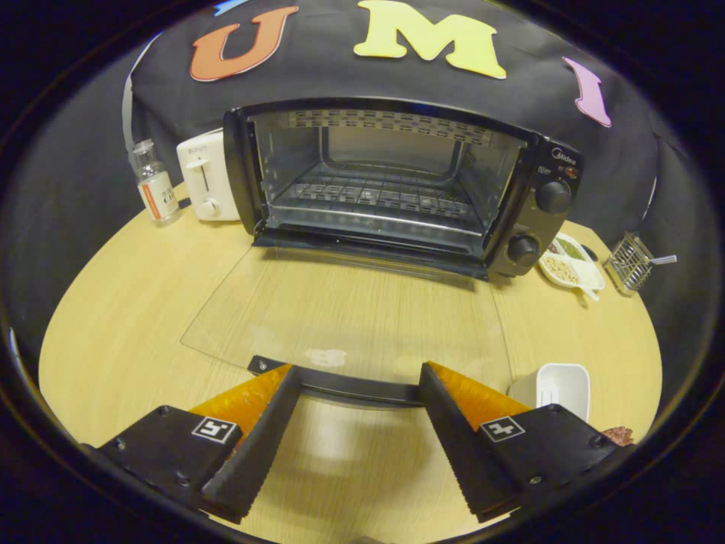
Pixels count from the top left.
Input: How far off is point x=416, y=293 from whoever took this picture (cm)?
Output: 25.5 centimetres
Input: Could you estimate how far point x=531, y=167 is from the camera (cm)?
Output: 15.9 centimetres
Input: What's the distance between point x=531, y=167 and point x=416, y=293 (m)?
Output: 0.192 metres
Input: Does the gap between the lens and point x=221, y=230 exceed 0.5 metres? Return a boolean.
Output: false
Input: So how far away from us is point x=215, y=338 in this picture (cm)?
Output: 19.2 centimetres
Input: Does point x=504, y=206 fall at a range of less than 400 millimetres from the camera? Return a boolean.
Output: true
